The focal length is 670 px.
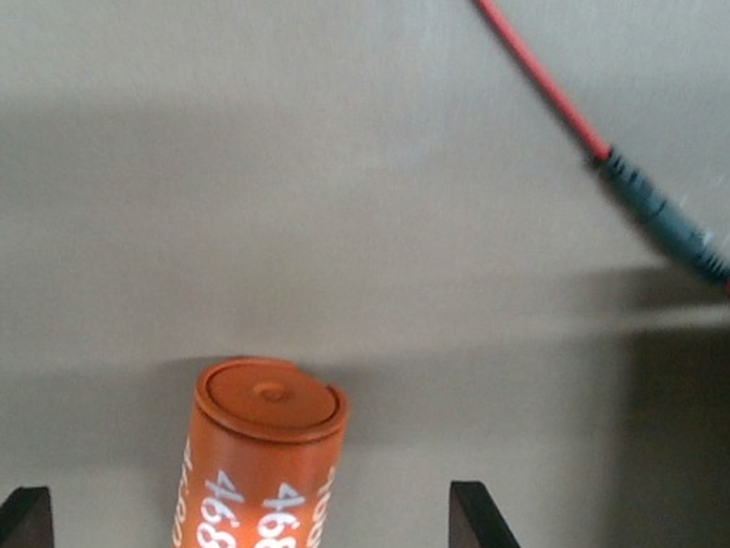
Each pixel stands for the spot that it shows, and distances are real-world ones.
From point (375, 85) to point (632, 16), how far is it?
3.04 inches

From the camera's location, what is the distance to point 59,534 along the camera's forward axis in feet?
0.73

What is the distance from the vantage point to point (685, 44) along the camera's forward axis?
8.06 inches

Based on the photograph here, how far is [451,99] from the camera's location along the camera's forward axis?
0.650ft

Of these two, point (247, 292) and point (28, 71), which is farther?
point (247, 292)

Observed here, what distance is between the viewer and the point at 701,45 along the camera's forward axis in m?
0.21

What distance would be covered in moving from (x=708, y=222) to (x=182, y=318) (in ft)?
0.56

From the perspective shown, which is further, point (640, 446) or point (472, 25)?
point (640, 446)

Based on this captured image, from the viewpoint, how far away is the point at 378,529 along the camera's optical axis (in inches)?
9.60

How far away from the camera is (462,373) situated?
229 millimetres

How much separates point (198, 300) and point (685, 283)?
15.8 centimetres

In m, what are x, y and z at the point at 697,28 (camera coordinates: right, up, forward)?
(0.097, 0.072, 0.204)

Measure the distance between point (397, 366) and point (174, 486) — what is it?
86mm

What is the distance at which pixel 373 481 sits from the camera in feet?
0.78

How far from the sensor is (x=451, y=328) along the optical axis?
22.3 centimetres

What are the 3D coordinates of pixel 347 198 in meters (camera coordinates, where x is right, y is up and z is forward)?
(-0.006, 0.023, 0.203)

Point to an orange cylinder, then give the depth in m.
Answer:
(254, 507), 0.183 m

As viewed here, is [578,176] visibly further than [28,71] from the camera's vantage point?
Yes
